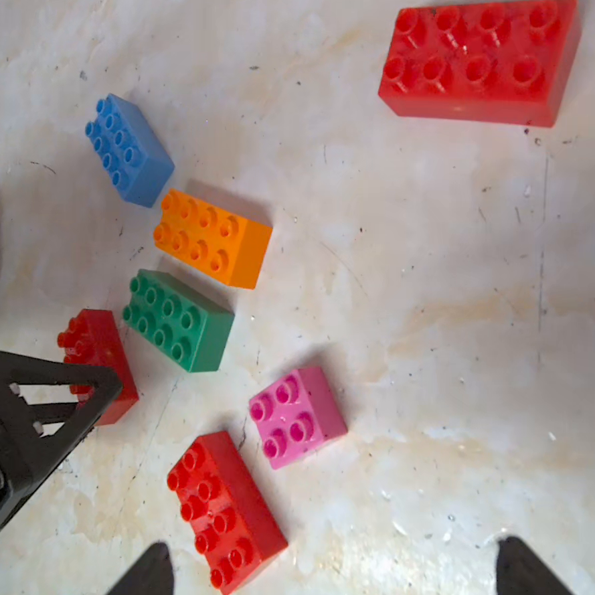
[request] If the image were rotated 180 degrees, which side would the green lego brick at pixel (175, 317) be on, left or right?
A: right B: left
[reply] A
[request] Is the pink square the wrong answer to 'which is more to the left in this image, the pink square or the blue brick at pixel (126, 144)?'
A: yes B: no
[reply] A
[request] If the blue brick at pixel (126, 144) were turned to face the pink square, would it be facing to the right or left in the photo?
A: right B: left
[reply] A
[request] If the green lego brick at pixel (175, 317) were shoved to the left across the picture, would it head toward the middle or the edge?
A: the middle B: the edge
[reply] B
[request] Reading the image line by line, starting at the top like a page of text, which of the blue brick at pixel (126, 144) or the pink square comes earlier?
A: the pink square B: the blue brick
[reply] B
